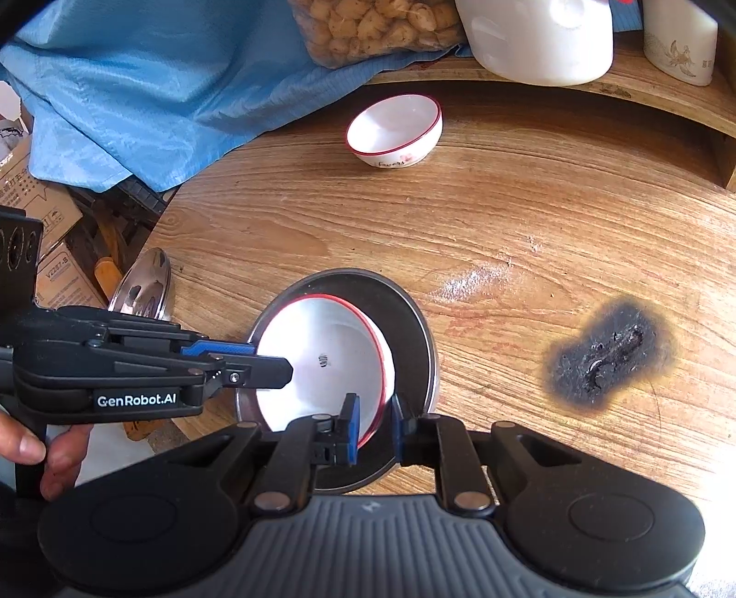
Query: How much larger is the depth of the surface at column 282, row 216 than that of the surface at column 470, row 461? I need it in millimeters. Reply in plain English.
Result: Roughly 260 millimeters farther from the camera.
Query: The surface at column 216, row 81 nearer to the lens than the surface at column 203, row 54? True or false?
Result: False.
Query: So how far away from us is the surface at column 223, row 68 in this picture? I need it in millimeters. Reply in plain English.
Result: It's roughly 355 millimeters from the lens.
